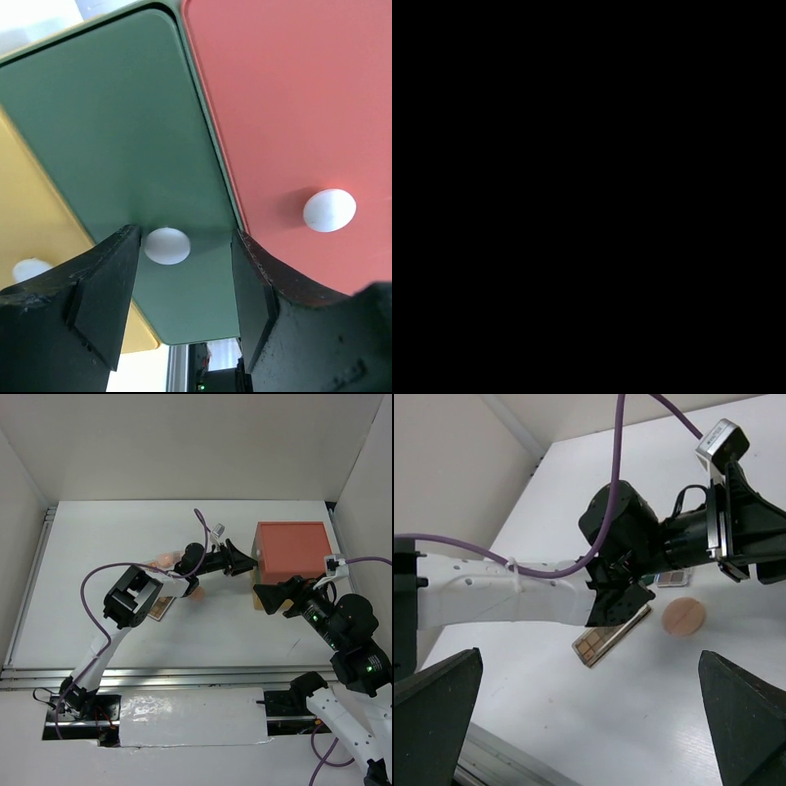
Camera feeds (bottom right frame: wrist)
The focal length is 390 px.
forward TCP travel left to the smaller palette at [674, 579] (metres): 0.315
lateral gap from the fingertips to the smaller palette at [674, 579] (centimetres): 10.8 right
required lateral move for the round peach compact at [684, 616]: right
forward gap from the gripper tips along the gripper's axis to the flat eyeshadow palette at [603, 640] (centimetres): 25.5
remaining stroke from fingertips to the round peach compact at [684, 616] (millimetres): 246
